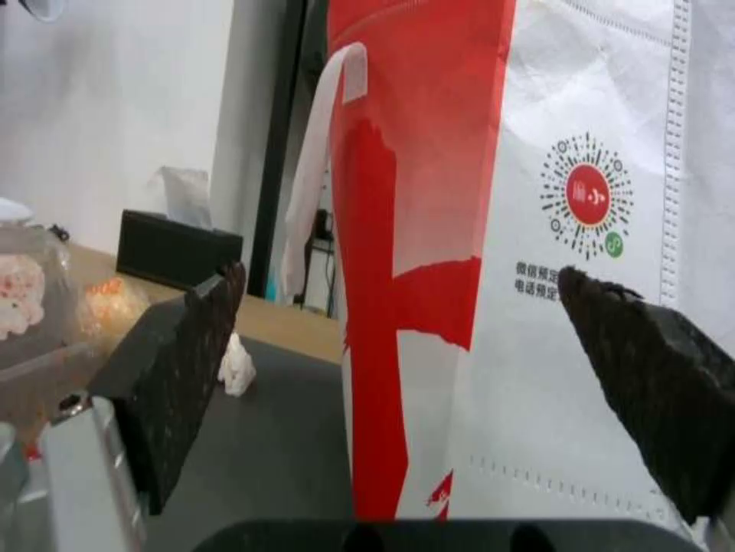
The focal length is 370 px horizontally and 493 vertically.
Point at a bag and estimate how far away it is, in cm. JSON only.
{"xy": [506, 135], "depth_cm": 17.4}
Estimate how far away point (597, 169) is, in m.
0.18
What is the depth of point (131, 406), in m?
0.07
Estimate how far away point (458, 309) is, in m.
0.17
